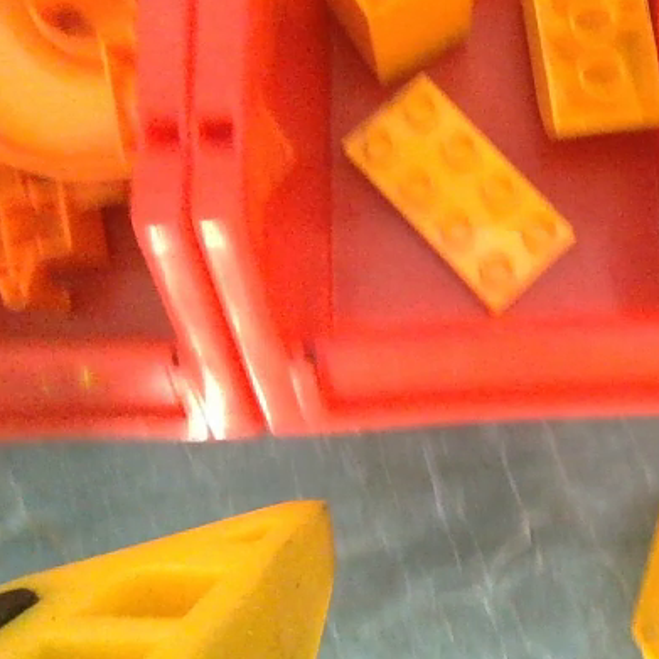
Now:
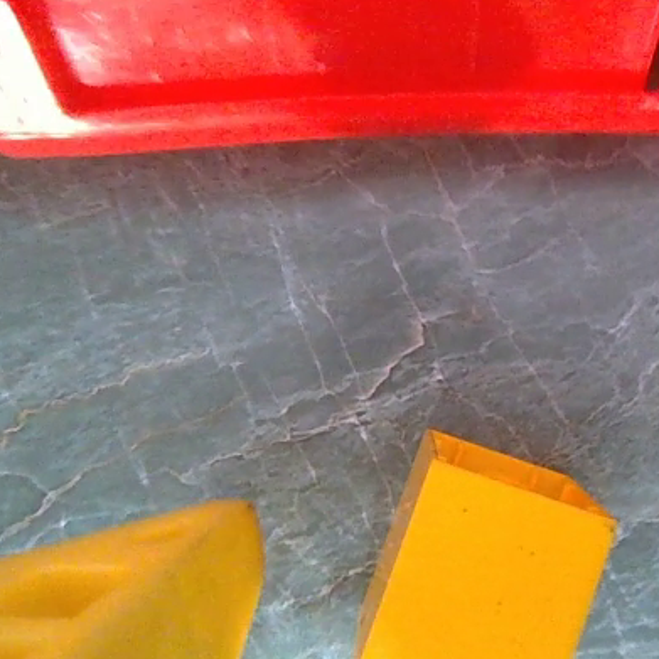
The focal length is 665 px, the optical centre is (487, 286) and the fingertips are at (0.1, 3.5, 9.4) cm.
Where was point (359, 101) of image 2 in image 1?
[506, 398]
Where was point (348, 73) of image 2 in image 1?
[500, 384]
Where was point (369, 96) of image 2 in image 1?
[512, 395]
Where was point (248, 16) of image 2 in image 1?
[442, 357]
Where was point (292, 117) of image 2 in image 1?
[463, 408]
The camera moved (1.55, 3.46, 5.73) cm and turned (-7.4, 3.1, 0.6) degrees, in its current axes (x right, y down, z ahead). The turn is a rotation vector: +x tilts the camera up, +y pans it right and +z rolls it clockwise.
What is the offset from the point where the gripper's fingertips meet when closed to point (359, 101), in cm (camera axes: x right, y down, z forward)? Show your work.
Match in image 1: (506, 398)
Lens distortion: small
With the camera's turn undone = (506, 398) rotated by (7.4, -3.1, -0.6) degrees = (471, 311)
Shift in y = 311 − 101 = 210 px
Pixels from centre = 311 − 286 = 25 px
Depth = (focal length × move down − pixels from centre × move ahead) ÷ shift = (665 × 3.46 − 25 × 5.73) ÷ 210 = (2300.9 − 143.25) ÷ 210 = 2157.65 ÷ 210 = 10.3 cm
Right of the camera = (x − centre x) × depth ÷ focal length = (359 − 487) × 10.3 ÷ 665 = -2.0 cm
Down from the camera = (y − centre y) × depth ÷ focal length = (101 − 286) × 10.3 ÷ 665 = -2.9 cm
Offset = (right, down, depth) − fingertips = (-2.0, -2.9, 10.3) − (0.1, 3.5, 9.4) = (-2.1, -6.4, 0.9) cm
Would closing now pinch that exact spot? no
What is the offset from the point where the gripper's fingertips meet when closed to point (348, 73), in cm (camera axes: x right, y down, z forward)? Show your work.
Match in image 1: (500, 384)
Lens distortion: small
With the camera's turn undone = (500, 384) rotated by (7.4, -3.1, -0.6) degrees = (465, 297)
Shift in y = 297 − 73 = 224 px
Pixels from centre = 297 − 286 = 11 px
Depth = (focal length × move down − pixels from centre × move ahead) ÷ shift = (665 × 3.46 − 11 × 5.73) ÷ 224 = (2300.9 − 63.03) ÷ 224 = 2237.87 ÷ 224 = 10.0 cm
Right of the camera = (x − centre x) × depth ÷ focal length = (348 − 487) × 10.0 ÷ 665 = -2.1 cm
Down from the camera = (y − centre y) × depth ÷ focal length = (73 − 286) × 10.0 ÷ 665 = -3.2 cm
Offset = (right, down, depth) − fingertips = (-2.1, -3.2, 10.0) − (0.1, 3.5, 9.4) = (-2.2, -6.7, 0.6) cm
Would closing now pinch that exact spot? no
